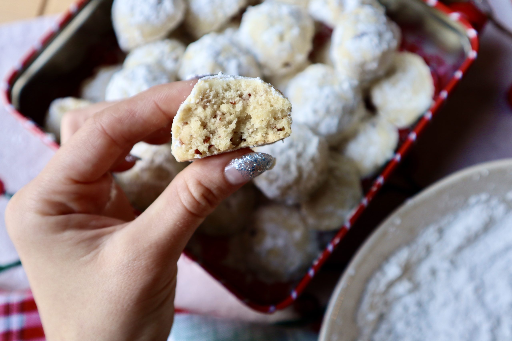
Along its longest axis, the snowball cookie located at (229,116) measures 3.7 cm.
